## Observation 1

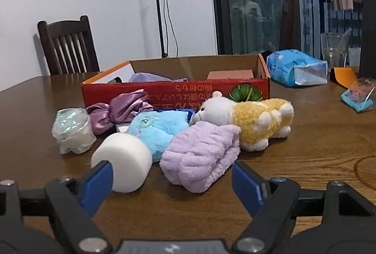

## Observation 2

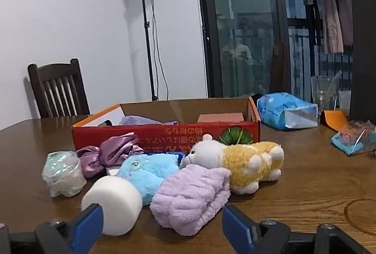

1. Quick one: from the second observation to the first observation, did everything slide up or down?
Up.
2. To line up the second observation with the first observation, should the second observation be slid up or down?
Up.
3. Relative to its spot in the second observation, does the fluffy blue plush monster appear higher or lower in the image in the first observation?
Higher.
